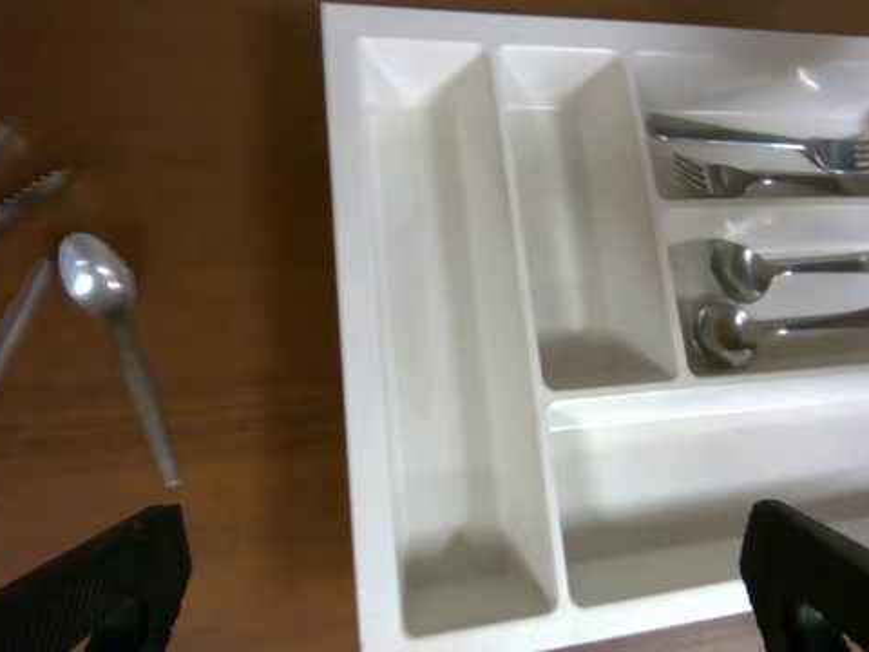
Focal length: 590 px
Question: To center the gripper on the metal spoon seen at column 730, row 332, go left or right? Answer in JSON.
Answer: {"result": "right"}

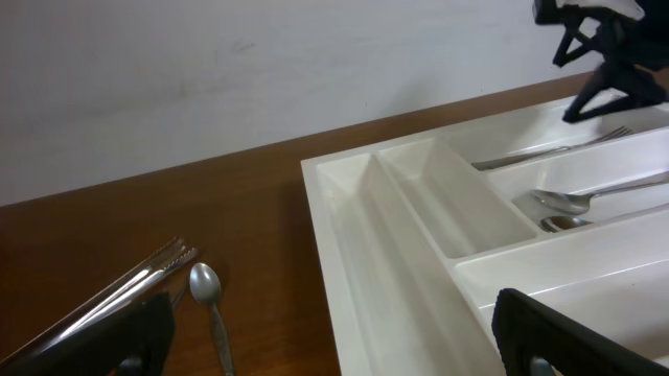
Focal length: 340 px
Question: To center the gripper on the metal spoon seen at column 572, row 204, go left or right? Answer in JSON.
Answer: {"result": "right"}

